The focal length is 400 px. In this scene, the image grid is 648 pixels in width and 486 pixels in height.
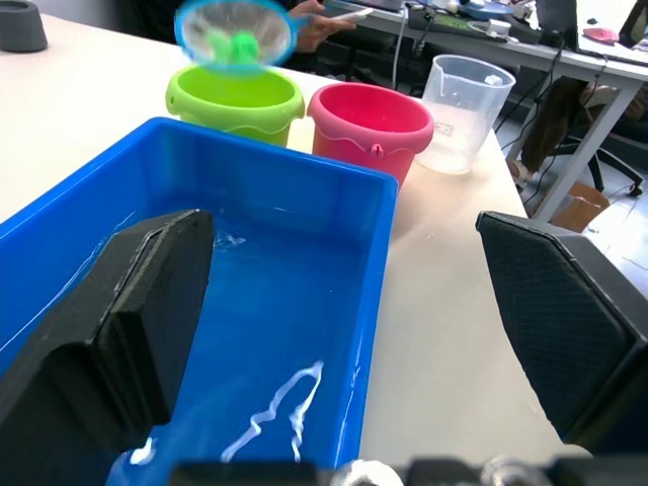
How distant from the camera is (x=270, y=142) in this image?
320 millimetres

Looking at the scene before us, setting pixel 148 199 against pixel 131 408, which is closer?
pixel 131 408

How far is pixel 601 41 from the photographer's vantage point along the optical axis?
46.32 inches

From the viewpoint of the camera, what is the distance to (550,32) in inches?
41.44

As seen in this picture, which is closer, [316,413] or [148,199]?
[316,413]

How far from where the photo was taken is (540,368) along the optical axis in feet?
0.248

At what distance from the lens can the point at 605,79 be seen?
102.6 cm

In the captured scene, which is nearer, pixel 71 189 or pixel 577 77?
pixel 71 189

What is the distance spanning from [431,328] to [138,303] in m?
0.255

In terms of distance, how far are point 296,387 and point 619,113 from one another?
1.268 meters

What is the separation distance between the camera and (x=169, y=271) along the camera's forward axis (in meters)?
0.068

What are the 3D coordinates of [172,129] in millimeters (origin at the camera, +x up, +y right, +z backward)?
(83, -111, -294)

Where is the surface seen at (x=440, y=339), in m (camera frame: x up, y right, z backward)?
(-0.070, 0.084, -0.279)

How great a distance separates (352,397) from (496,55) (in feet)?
3.803

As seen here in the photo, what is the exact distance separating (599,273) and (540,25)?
1366 millimetres

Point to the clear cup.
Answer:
[467, 95]

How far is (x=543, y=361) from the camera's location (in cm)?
7.4

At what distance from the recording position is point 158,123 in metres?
0.293
